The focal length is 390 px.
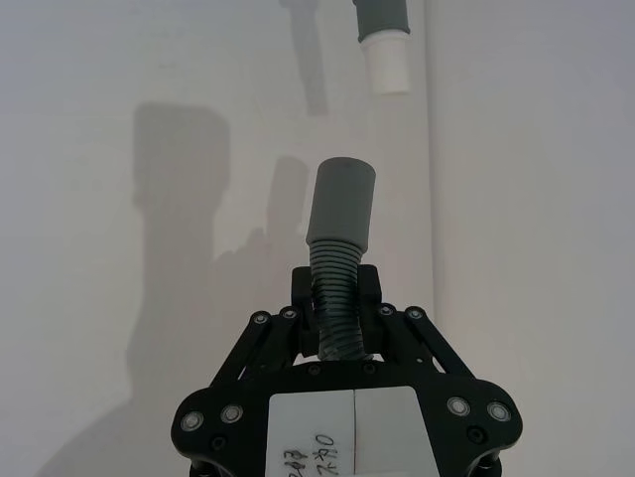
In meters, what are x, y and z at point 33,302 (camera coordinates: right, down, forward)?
(-0.112, 0.025, 0.151)

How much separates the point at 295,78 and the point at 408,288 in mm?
162

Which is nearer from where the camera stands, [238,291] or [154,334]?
[154,334]

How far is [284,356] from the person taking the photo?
0.13 meters

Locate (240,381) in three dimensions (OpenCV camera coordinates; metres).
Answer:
(-0.022, 0.040, 0.110)

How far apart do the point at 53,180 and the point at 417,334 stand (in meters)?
0.16

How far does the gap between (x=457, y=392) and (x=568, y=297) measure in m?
0.28

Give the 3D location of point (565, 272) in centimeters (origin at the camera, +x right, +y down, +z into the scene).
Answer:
(20.8, 2.9, 32.7)

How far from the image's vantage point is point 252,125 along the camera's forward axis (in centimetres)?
22.0

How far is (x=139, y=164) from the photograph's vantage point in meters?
0.18

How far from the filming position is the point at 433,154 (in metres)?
0.32

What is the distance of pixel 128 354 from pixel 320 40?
22.1 cm

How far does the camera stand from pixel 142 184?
0.18 meters

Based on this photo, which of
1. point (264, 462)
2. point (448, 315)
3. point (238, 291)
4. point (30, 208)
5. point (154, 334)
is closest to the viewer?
point (264, 462)

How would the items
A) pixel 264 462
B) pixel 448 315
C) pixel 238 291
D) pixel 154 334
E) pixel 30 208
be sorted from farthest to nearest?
pixel 448 315 > pixel 238 291 > pixel 154 334 > pixel 30 208 > pixel 264 462

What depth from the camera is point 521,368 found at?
33.7 centimetres

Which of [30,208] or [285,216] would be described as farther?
[285,216]

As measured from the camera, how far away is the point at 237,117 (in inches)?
8.47

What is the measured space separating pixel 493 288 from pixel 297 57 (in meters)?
0.25

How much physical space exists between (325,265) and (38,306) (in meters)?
0.12

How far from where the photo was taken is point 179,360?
180mm

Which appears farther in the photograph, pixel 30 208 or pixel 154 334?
pixel 154 334

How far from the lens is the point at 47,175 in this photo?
0.16m
